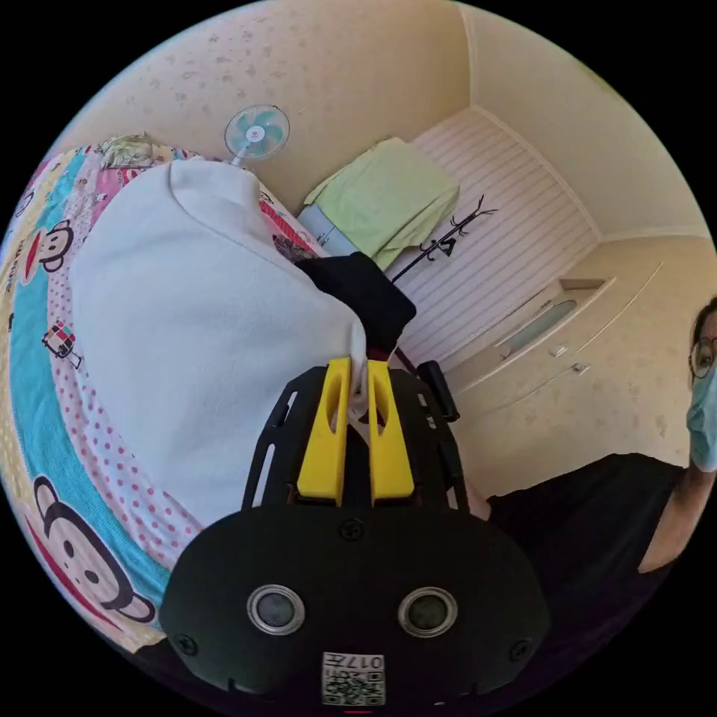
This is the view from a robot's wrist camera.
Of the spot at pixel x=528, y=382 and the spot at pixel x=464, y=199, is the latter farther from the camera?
yes

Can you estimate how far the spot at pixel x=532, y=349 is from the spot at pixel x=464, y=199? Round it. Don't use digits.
one hundred forty-nine centimetres

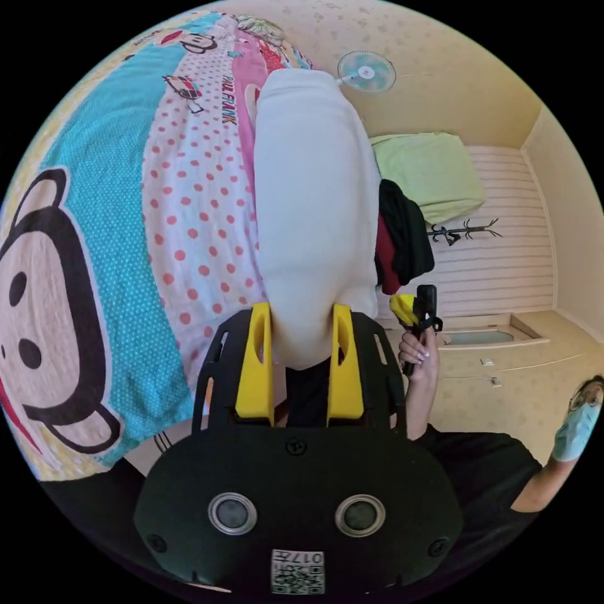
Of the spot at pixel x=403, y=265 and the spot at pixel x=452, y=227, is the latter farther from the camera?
yes

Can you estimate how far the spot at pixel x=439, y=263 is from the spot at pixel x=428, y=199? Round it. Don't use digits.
seventy-three centimetres

